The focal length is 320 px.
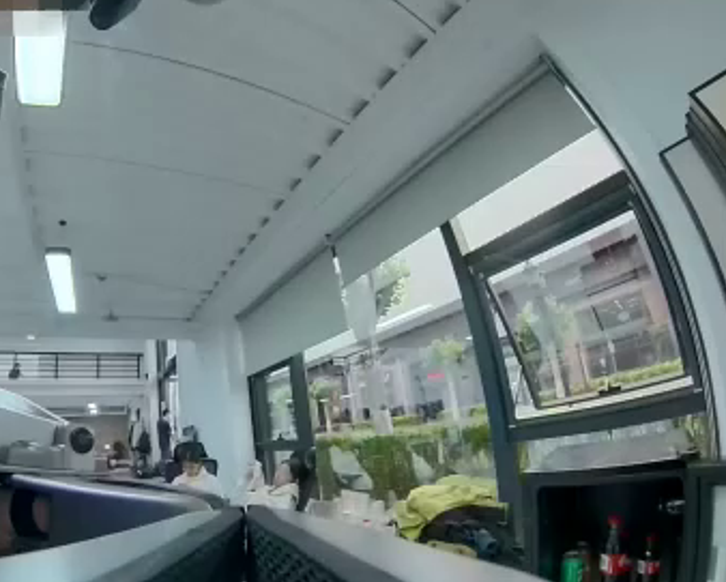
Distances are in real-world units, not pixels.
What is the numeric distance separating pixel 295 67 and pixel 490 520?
2.392m

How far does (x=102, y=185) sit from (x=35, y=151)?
501 millimetres

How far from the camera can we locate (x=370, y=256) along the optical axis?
7.308 feet

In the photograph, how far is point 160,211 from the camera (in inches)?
83.43

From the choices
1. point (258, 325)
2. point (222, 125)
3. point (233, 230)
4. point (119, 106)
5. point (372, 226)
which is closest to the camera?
point (119, 106)

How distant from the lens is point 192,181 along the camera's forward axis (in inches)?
78.98

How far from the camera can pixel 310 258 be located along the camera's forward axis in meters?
2.723

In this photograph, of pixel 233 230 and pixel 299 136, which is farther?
pixel 233 230

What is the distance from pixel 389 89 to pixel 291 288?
1.737m

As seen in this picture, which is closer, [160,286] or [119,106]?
[119,106]

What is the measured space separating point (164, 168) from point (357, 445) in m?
2.395

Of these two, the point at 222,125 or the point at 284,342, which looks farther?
the point at 284,342

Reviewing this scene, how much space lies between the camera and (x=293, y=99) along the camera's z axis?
5.732 ft

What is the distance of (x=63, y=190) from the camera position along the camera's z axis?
1.547m

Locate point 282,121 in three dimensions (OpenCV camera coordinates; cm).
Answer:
(-42.1, -103.1, 185.6)

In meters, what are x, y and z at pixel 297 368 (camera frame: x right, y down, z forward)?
(-0.554, 0.677, 2.775)

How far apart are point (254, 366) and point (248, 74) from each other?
2624 mm

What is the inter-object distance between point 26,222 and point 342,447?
9.533 feet

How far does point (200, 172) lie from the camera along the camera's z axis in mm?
1966

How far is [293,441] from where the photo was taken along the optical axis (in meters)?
2.698

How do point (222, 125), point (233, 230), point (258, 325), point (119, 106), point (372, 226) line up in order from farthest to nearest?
1. point (258, 325)
2. point (233, 230)
3. point (372, 226)
4. point (222, 125)
5. point (119, 106)

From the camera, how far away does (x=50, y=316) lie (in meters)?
2.576

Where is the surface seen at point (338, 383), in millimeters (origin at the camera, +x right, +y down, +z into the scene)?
(-173, 727, 2539)
